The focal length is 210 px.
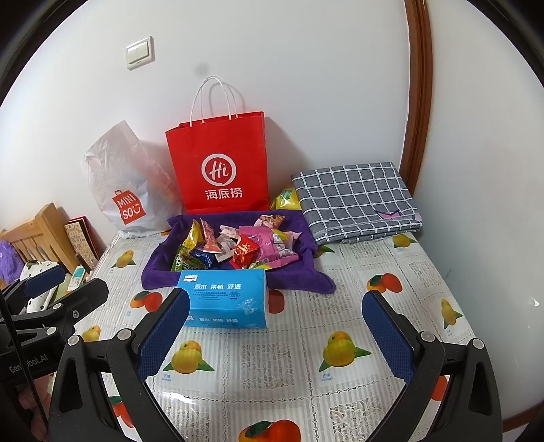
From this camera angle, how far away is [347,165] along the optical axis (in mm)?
567

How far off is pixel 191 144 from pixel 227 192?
14.9 centimetres

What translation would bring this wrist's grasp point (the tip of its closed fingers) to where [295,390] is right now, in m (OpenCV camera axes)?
(0.026, 0.187, 0.104)

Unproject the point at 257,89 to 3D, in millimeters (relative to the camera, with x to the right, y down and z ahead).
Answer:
(-49, -365, 446)

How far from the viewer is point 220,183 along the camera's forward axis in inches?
19.12

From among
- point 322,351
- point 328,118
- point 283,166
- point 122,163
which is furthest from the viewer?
point 283,166

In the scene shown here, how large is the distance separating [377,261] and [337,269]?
101mm

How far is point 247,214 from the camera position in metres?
0.529

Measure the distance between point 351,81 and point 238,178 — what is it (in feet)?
1.351

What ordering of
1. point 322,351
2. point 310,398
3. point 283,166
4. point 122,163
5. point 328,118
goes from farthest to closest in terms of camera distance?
1. point 283,166
2. point 328,118
3. point 122,163
4. point 322,351
5. point 310,398

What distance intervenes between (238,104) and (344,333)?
0.564 metres

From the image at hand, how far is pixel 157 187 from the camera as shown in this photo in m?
0.464

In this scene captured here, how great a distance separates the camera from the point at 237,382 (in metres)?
0.243

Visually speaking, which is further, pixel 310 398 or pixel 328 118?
pixel 328 118

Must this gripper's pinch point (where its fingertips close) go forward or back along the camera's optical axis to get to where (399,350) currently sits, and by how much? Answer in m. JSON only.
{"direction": "back", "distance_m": 0.064}

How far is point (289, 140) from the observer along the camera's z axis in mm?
543

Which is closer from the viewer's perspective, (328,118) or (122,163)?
(122,163)

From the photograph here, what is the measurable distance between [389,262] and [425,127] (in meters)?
0.437

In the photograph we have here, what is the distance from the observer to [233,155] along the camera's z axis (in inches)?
17.47

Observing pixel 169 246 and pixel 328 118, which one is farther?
pixel 328 118

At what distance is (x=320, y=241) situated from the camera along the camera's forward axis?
17.93 inches

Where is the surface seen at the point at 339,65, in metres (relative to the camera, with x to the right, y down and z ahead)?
(0.167, -0.441, 0.407)

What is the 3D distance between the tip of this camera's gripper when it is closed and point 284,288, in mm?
262

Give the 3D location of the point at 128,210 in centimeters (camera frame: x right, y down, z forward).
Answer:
(-40.2, -5.6, 46.3)

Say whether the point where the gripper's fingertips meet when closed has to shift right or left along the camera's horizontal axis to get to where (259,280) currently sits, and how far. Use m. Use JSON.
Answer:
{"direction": "left", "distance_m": 0.029}

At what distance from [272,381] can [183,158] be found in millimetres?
481

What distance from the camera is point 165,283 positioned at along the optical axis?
0.382m
